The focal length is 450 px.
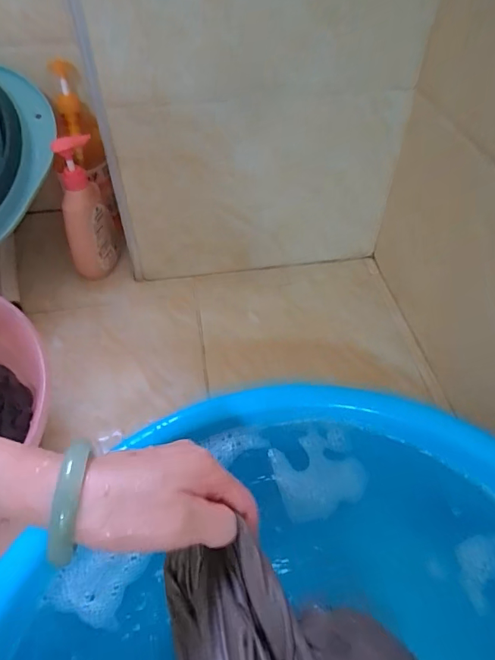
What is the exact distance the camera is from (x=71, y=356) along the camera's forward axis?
66.0 cm

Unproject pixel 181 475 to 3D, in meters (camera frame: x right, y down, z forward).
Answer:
(-0.036, 0.080, 0.249)

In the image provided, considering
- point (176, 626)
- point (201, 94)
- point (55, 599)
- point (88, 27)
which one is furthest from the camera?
point (88, 27)

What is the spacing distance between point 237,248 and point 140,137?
0.732 feet

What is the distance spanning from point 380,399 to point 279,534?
5.80 inches

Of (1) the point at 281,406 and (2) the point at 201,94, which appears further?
(2) the point at 201,94

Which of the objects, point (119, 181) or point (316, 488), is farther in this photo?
point (119, 181)

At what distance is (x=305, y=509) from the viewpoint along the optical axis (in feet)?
1.226

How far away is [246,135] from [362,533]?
507 millimetres

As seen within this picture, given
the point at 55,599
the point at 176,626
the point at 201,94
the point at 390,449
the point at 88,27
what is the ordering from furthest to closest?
the point at 88,27 → the point at 201,94 → the point at 390,449 → the point at 55,599 → the point at 176,626

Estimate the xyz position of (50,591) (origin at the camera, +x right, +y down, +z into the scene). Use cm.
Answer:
(-14.8, 19.7, 34.1)

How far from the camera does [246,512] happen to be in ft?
0.908

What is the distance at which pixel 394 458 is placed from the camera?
398 mm

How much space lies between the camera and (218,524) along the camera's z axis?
0.253 m

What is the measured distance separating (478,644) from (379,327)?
46.0 centimetres

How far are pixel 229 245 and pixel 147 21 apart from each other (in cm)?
31.5

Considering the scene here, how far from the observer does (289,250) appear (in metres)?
0.758

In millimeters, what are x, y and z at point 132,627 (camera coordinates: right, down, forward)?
(-84, 216, 329)

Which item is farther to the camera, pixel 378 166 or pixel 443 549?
pixel 378 166

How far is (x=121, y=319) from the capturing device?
2.292ft

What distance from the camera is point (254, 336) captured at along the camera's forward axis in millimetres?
704

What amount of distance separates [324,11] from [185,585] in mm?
578

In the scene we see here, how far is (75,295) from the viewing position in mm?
747
